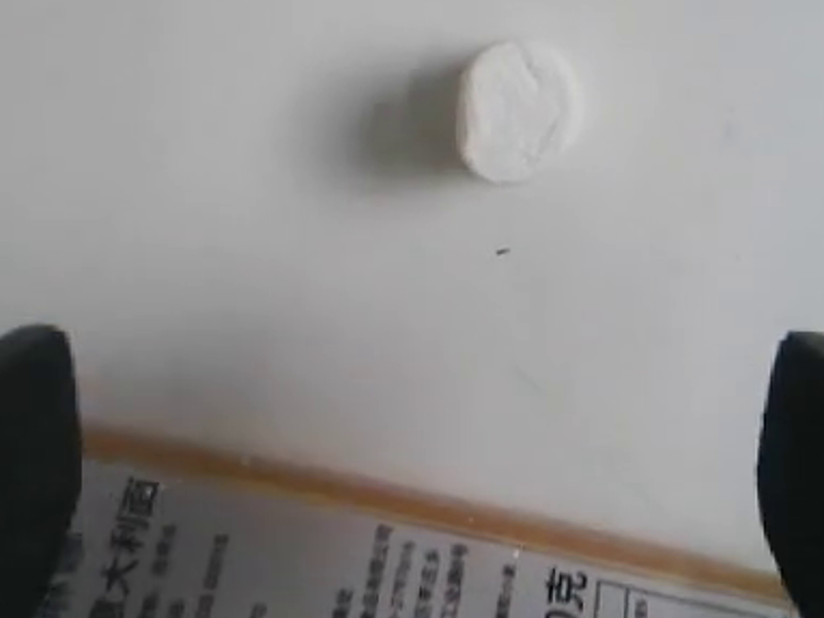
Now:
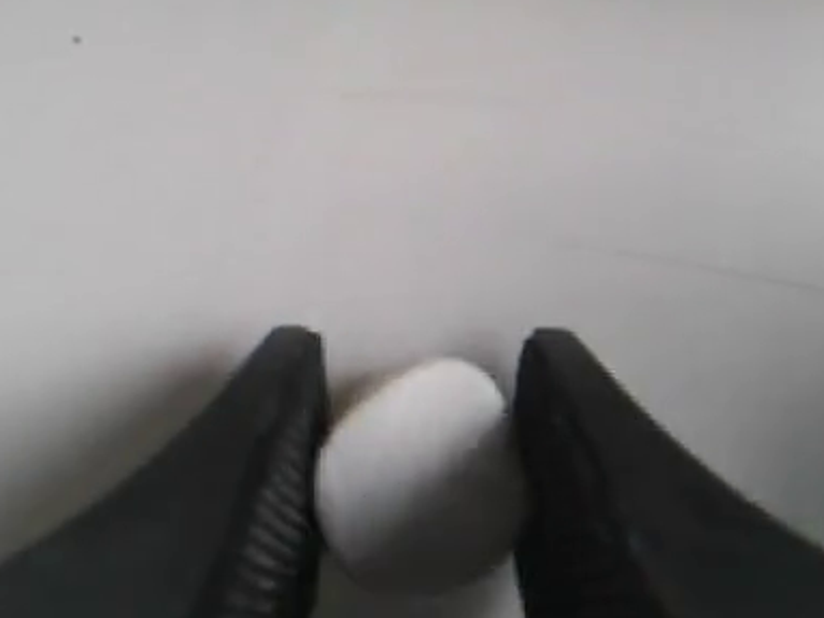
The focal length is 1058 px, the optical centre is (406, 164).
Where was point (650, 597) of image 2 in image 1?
on the gripper
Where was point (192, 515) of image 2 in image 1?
on the gripper
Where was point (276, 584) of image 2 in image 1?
on the gripper
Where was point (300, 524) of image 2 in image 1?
on the gripper
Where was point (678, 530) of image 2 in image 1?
on the gripper
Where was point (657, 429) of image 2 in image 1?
on the gripper
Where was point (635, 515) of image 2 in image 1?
on the gripper
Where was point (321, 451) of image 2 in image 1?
on the gripper
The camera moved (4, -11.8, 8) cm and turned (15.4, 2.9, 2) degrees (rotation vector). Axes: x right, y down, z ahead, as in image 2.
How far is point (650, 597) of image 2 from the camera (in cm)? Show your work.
Match in image 1: it moves with the camera, so can't triangulate
Estimated depth ≈ 6.5 cm
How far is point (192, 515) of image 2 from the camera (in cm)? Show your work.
Match in image 1: it moves with the camera, so can't triangulate
Estimated depth ≈ 7.6 cm
